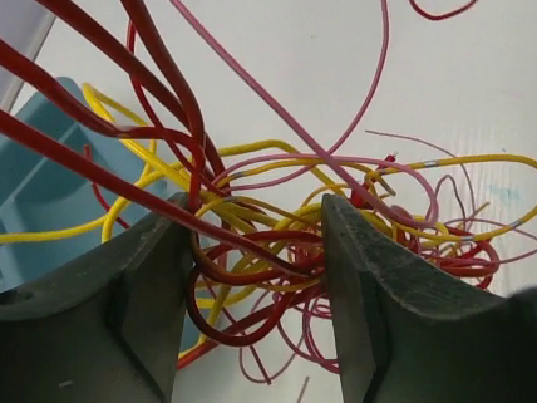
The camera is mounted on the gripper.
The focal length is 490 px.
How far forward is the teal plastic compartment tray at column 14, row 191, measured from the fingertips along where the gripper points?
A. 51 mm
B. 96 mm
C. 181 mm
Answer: C. 181 mm
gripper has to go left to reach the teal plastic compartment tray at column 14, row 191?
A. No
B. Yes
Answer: B. Yes
